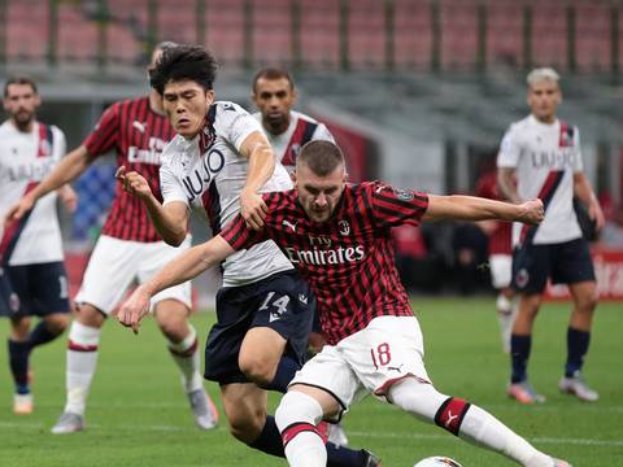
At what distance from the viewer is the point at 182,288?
64.2ft

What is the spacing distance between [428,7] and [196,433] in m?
54.5

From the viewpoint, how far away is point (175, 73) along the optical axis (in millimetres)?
14460

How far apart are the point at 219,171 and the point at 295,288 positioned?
0.66 m

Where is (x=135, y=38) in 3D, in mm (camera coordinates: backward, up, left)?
(-66809, 4128, 3716)

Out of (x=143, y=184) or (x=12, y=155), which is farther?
(x=12, y=155)

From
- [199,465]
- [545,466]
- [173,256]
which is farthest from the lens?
[173,256]

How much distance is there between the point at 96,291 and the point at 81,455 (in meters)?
2.41

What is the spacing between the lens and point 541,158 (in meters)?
23.4

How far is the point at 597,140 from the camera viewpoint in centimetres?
6350

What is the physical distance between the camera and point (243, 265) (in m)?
14.9

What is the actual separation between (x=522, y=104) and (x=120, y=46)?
31.1 ft

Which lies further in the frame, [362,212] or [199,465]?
[199,465]

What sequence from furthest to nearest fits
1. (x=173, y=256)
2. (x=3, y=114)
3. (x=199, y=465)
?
(x=3, y=114) → (x=173, y=256) → (x=199, y=465)

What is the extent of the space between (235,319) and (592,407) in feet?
24.3

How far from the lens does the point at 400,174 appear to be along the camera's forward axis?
63.6m

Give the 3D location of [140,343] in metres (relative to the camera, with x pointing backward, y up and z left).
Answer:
(-37.03, -1.28, 2.00)

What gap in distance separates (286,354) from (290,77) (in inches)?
139

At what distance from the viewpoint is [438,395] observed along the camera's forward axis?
12.5 metres

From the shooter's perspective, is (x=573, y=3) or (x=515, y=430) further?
(x=573, y=3)

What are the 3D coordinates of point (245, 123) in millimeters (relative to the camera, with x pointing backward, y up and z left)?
(-14812, 514, 307)

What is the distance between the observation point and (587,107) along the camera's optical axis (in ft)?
209

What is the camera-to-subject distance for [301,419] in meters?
12.4
